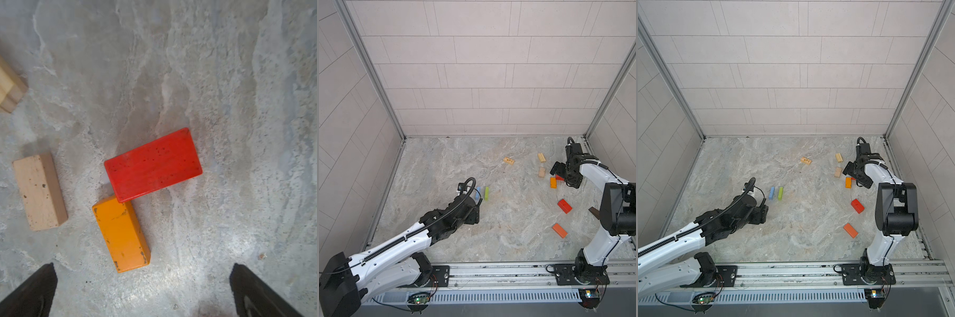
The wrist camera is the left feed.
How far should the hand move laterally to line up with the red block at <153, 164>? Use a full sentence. The lateral offset of the red block at <153, 164> from the gripper fingertips is 9mm right.
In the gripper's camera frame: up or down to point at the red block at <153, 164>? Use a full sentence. Seen from the hand camera, aiming at the red block at <153, 164> calls for a shift up.
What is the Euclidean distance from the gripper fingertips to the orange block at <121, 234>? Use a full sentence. The orange block at <121, 234> is located 54mm from the end effector's fingertips.
